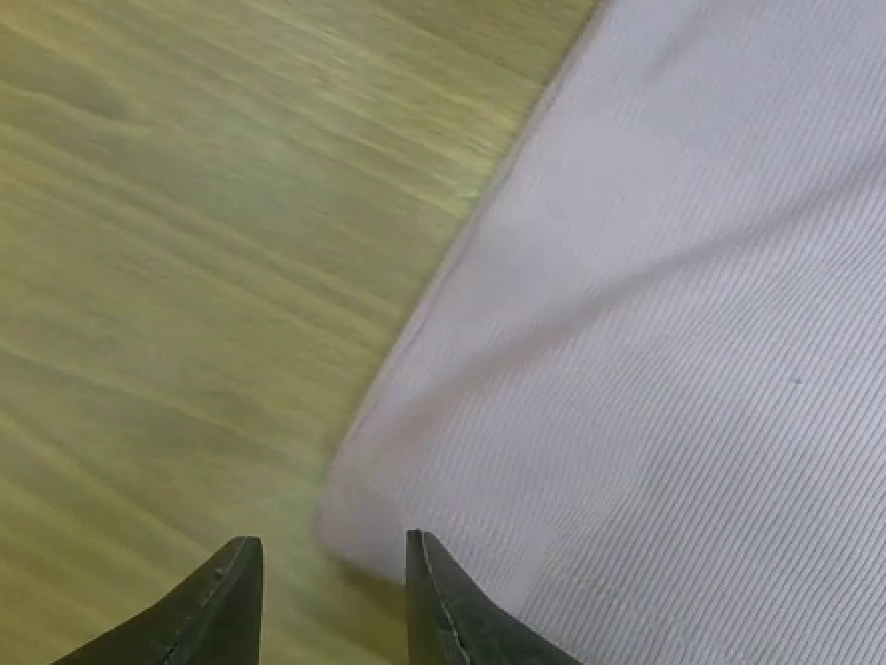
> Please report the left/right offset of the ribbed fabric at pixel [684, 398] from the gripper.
Right 75 millimeters.
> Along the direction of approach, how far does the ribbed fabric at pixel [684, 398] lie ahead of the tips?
38 millimeters.
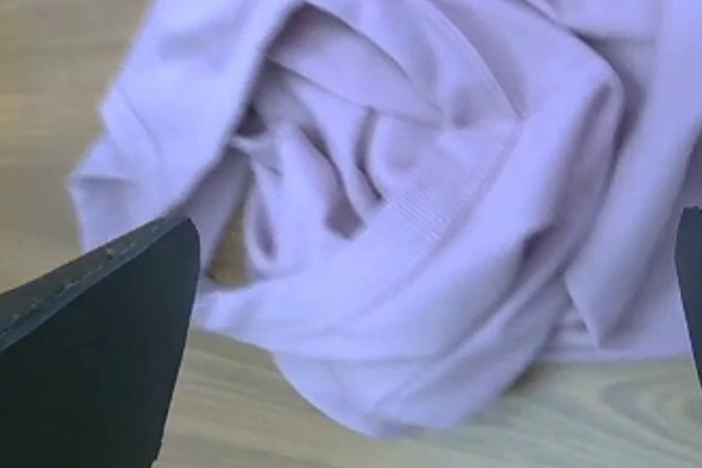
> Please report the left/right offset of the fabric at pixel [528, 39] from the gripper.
Right 28 millimeters.
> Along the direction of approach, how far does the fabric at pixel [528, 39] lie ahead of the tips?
127 millimeters.
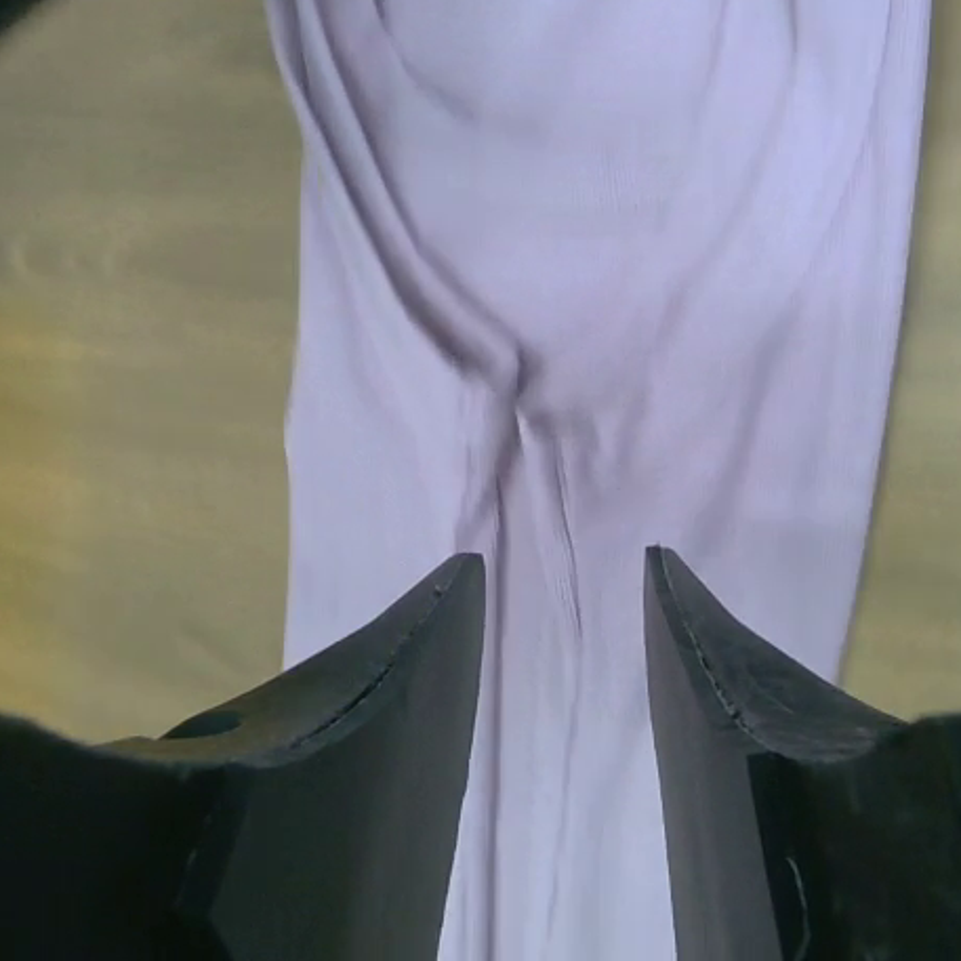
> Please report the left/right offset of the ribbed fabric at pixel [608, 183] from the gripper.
Right 11 millimeters.
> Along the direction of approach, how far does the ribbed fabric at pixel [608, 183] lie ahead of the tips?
140 millimeters.
